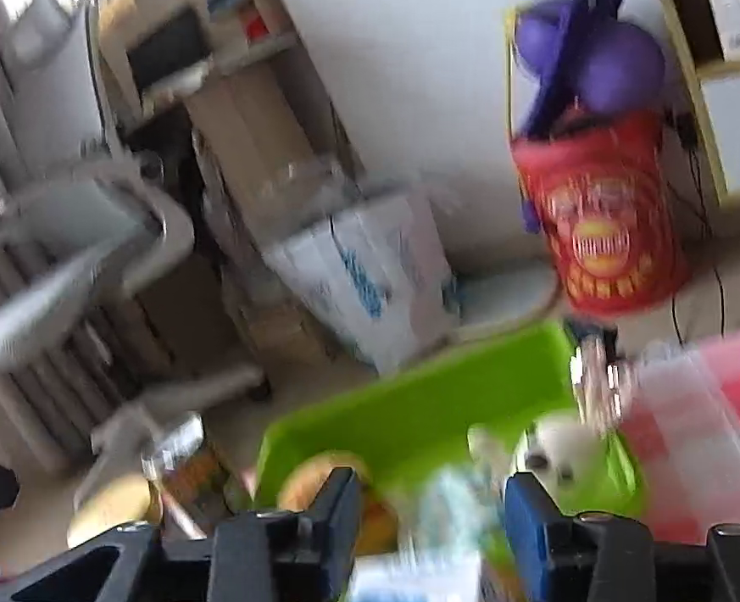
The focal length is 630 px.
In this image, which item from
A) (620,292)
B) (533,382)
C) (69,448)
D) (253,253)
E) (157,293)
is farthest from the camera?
(157,293)

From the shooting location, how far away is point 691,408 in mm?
391

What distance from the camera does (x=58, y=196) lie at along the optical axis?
4.145ft

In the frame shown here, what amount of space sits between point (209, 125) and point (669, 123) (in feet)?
2.942

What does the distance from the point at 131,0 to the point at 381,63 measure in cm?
86.2

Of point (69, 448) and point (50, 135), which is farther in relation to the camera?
point (69, 448)

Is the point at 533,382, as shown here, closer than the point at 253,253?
Yes

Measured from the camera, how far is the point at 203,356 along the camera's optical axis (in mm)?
1828

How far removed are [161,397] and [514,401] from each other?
1061 mm

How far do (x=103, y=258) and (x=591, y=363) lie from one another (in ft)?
3.286

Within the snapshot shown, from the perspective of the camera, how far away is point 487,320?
1.248 m

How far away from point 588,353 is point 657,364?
0.157m

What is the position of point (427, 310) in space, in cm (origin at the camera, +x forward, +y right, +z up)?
(125.6, 11.4, -1.9)

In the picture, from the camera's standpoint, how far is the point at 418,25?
1.193 meters

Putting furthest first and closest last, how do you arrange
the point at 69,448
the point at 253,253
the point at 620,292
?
the point at 69,448 → the point at 253,253 → the point at 620,292

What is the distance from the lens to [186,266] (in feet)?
6.140

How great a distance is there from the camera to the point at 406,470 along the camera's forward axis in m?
0.479

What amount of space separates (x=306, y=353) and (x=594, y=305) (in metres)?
0.671

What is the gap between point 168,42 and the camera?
5.314 feet

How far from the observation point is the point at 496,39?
3.706ft

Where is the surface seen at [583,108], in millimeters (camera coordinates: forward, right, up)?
(955, 340, 316)

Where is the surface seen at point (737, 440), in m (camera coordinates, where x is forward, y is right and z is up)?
(0.344, 0.231, -0.086)
